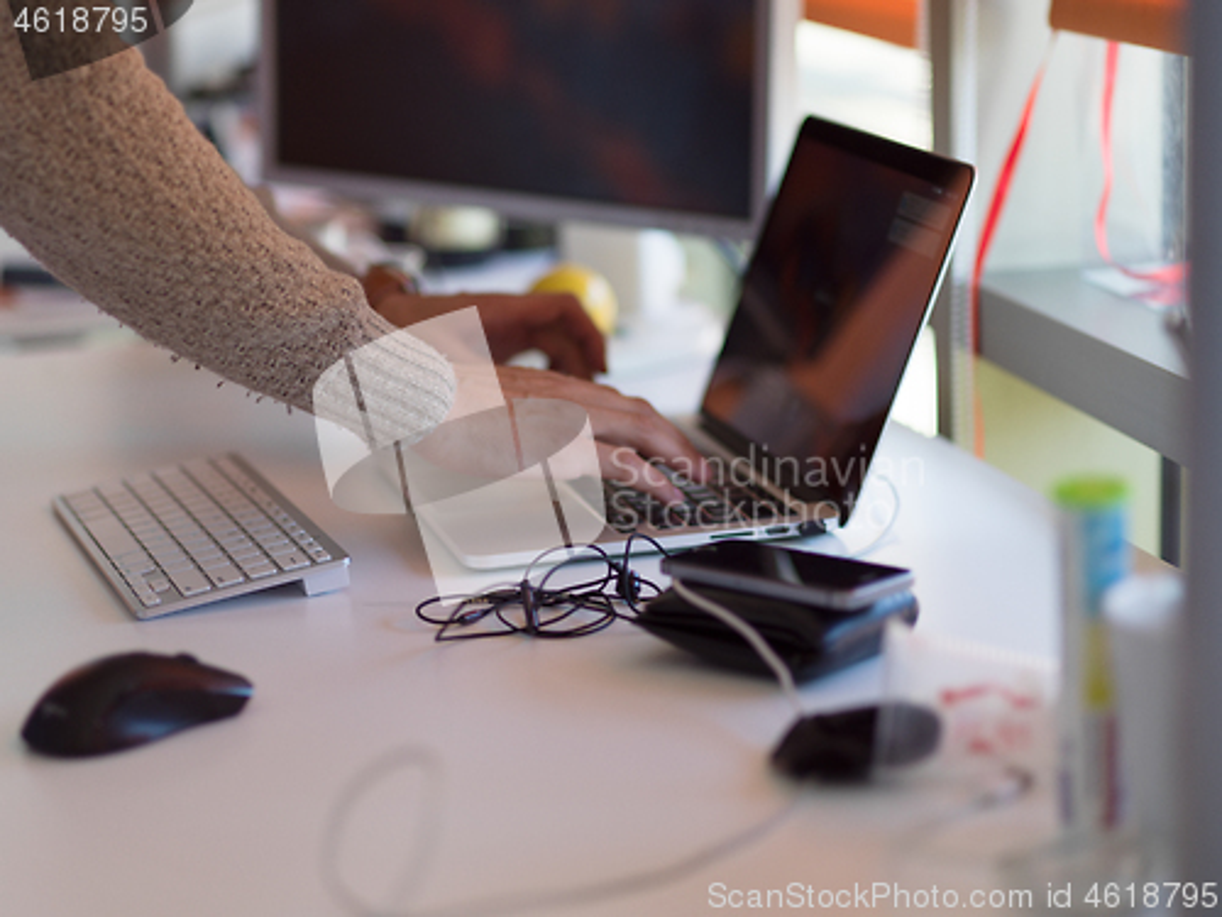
**Check the length of the black smartphone seen at 788,573. Give it in cm.**
About 12.1 cm.

**how long the black computer mouse seen at 130,703 is? Give it in cm.**
About 10.8 cm.

**Which one is farther, camera-wise: the tangled black cable seen at 548,600 or the laptop seen at 783,363?**
The laptop.

**Quick question, how long is the laptop seen at 783,363? Give it in cm.**
About 36.9 cm.

